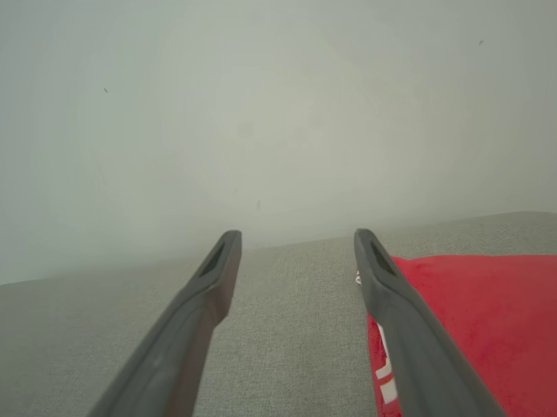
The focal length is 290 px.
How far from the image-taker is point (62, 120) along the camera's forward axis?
0.485 meters

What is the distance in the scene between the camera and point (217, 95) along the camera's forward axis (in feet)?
1.425

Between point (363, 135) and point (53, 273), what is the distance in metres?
0.714

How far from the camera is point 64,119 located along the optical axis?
1.588ft

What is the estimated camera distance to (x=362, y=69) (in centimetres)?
38.9

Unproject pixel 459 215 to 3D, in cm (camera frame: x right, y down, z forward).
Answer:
(32.5, 1.2, 48.1)

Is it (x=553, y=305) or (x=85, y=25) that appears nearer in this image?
(x=553, y=305)

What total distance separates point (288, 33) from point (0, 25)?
0.422 meters

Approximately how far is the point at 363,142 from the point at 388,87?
0.087 metres

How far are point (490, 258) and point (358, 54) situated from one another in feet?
1.001

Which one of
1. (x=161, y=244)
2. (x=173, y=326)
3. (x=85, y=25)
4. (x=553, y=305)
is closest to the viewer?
(x=173, y=326)

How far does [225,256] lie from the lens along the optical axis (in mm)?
93

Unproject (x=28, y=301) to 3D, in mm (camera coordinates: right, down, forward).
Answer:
(-345, 129, 415)

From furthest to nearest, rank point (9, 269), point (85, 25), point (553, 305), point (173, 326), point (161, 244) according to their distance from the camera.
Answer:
point (9, 269) > point (161, 244) > point (85, 25) > point (553, 305) > point (173, 326)

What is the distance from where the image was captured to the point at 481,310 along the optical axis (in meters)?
0.199

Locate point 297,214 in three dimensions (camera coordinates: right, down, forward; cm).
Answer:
(3.5, 1.0, 51.9)

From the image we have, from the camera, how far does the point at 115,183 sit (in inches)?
20.95

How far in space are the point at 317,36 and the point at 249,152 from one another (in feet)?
0.644

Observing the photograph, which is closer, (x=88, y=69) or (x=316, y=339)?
(x=316, y=339)

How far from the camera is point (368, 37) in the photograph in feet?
1.210

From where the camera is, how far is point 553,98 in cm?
36.8

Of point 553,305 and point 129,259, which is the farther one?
point 129,259

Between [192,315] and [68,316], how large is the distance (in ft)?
1.240
